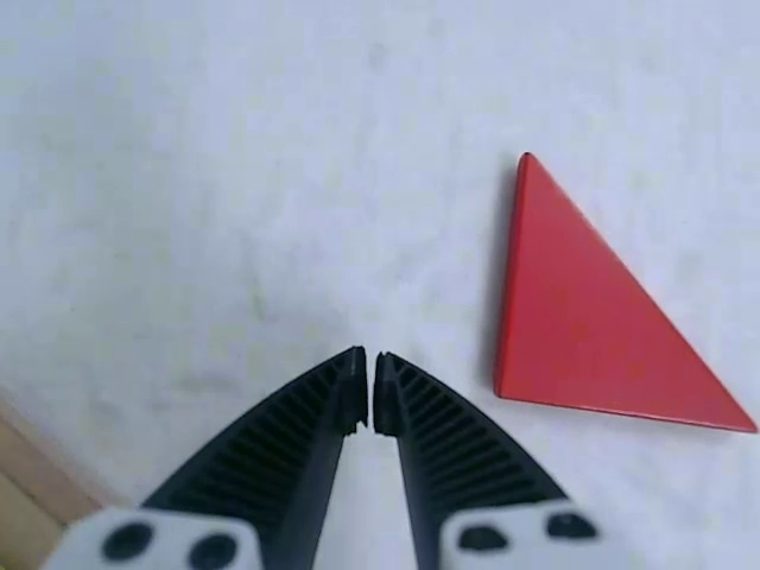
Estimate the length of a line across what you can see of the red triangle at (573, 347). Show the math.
Actual size ≈ 4.8 cm
Edges: (510, 400), (644, 289)
Apparent size = sqrt((644 - 510)^2 + (400 - 289)^2) = 174 px
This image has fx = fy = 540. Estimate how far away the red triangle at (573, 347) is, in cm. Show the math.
Distance from the camera = focal length * actual size / apparent size = 540 * 4.8 / 174 = 14.9 cm
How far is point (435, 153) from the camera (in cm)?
15.7
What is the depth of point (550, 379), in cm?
14.3
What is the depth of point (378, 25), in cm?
16.2
